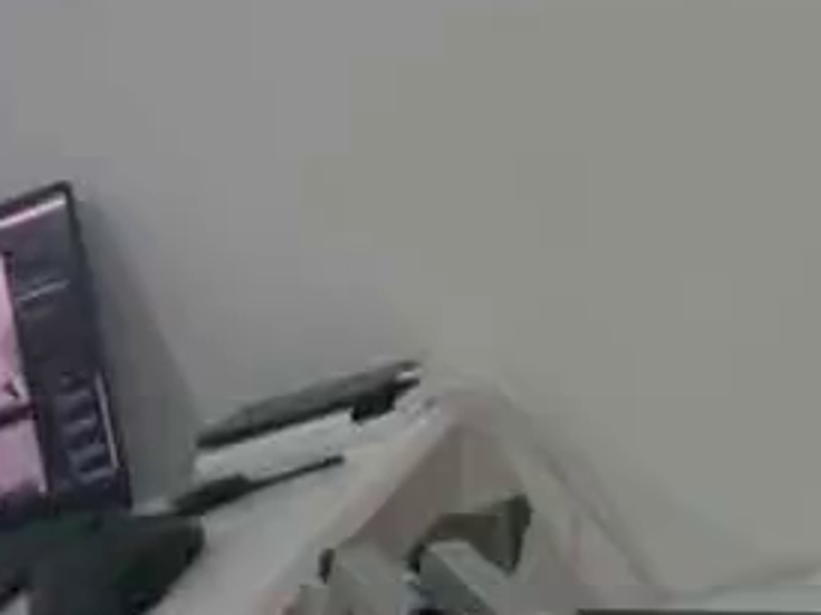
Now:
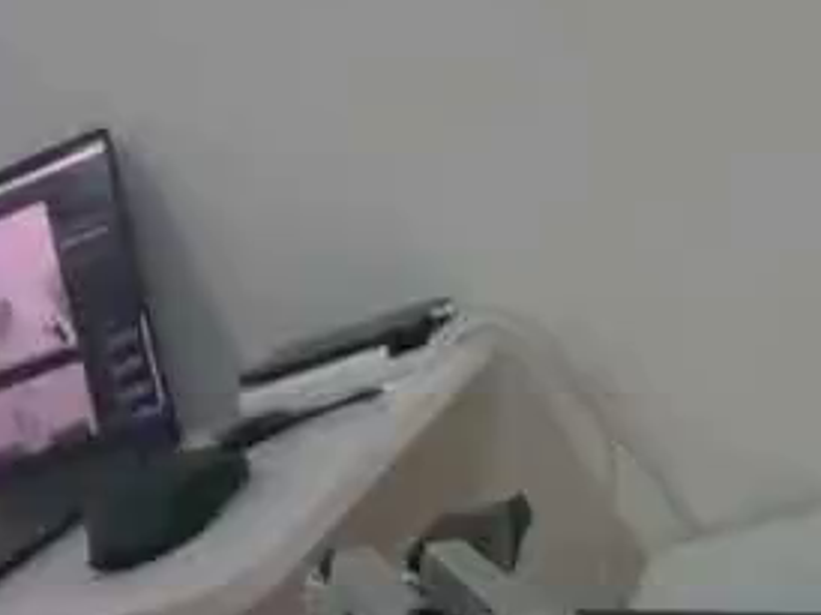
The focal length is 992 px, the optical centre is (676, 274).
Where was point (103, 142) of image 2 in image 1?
[64, 195]
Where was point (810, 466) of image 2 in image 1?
[779, 538]
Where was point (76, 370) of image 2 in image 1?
[26, 429]
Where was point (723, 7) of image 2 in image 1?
[699, 78]
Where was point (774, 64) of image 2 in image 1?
[748, 136]
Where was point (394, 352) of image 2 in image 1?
[357, 417]
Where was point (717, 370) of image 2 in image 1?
[686, 439]
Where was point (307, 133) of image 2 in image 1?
[276, 192]
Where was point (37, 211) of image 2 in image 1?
out of view
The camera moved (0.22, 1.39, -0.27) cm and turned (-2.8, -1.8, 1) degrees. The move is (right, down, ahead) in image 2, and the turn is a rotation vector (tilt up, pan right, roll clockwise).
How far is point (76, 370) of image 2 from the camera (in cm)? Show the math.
Same point in image 1: (26, 429)
Lens distortion: small
With the camera's turn undone = (26, 429) rotated by (2.8, 1.8, -1) degrees = (76, 388)
Disparity in y = 388 − 370 = 18 px
Pixels from centre = 388 − 274 = 114 px
Depth = (focal length × move down − pixels from centre × move ahead) ÷ disparity = (992 × 1.39 − 114 × (-0.27)) ÷ 18 = (1378.88 − (-30.78)) ÷ 18 = 1409.66 ÷ 18 = 78.3 cm
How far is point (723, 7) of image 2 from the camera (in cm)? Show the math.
Same point in image 1: (699, 78)
Lens distortion: small
With the camera's turn undone = (699, 78) rotated by (2.8, 1.8, -1) degrees = (727, 26)
Disparity in y = 26 − 7 = 19 px
Pixels from centre = 26 − 274 = -248 px
Depth = (focal length × move down − pixels from centre × move ahead) ÷ disparity = (992 × 1.39 − (-248) × (-0.27)) ÷ 19 = (1378.88 − 66.96) ÷ 19 = 1311.92 ÷ 19 = 69.0 cm
